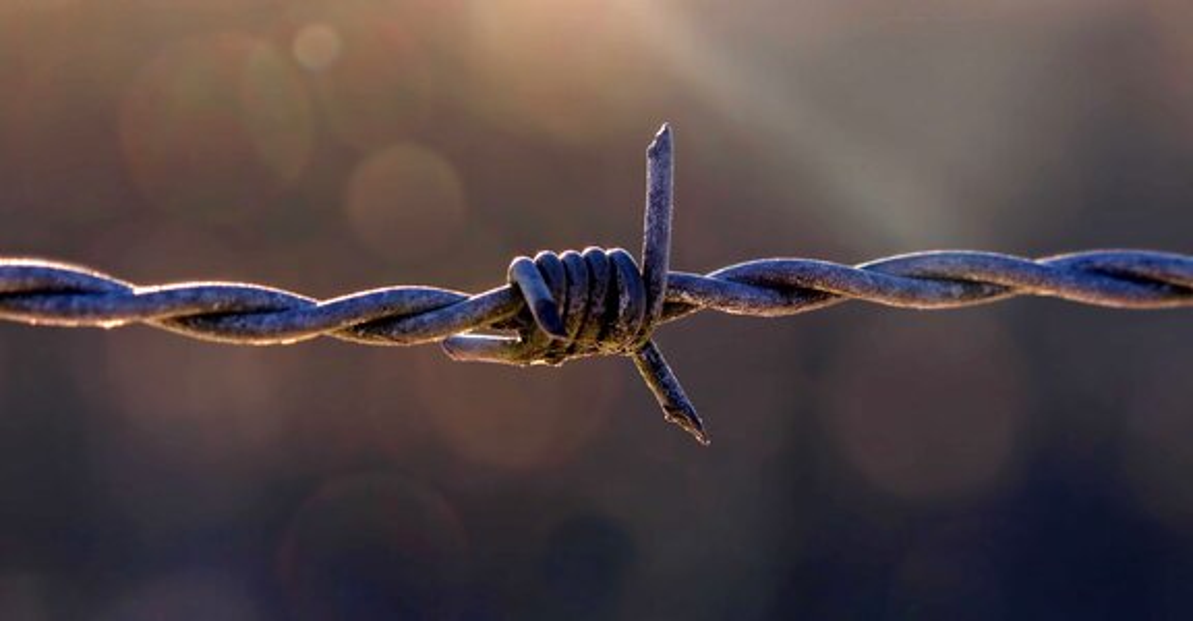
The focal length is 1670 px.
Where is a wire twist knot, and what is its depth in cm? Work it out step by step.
Pixel: (580, 305)
Edges: (518, 315), (649, 303)
Size in the image = sqrt((649 - 518)^2 + (315 - 303)^2) = 132 px
True size: about 1.0 cm
Depth = focal length * true size / size in the image = 1670 * 1.0 / 132 = 12.7 cm
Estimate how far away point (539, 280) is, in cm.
12.4
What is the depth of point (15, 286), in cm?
11.9
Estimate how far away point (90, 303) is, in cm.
12.1
